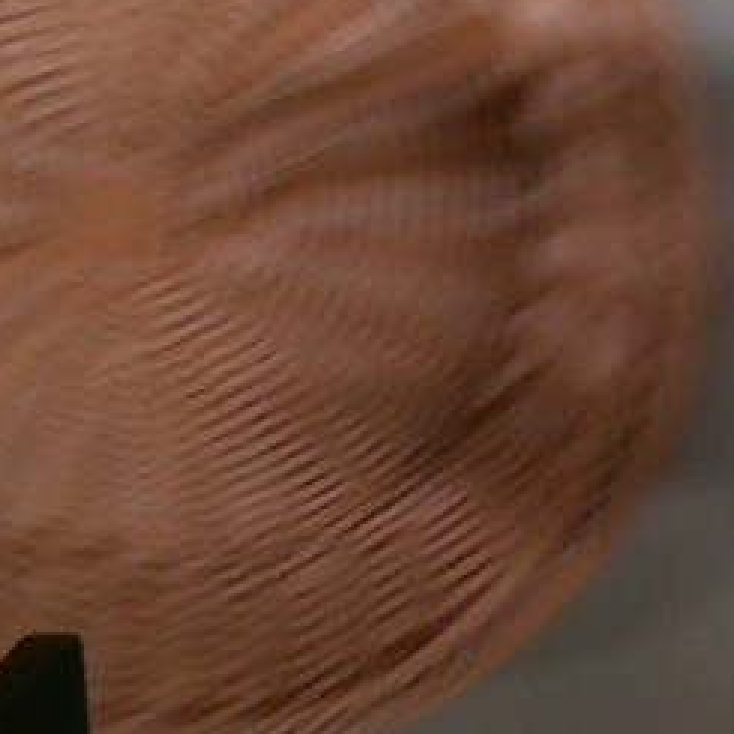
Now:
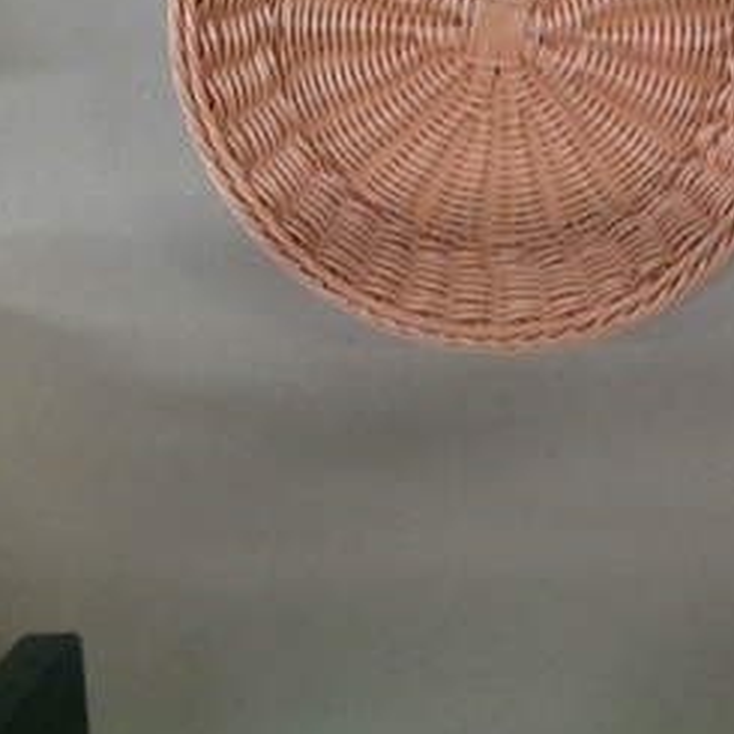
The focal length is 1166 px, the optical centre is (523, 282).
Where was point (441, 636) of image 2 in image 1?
out of view
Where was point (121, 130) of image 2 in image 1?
out of view
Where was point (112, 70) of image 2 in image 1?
out of view
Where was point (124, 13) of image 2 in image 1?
out of view
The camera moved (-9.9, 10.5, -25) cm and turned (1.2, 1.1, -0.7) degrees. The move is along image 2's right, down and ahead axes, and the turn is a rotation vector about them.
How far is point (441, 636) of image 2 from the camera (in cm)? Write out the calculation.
Same point in image 1: out of view, so can't triangulate
Depth ≈ 66.4 cm
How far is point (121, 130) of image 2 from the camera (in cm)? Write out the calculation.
Same point in image 1: out of view, so can't triangulate
Depth ≈ 59.1 cm
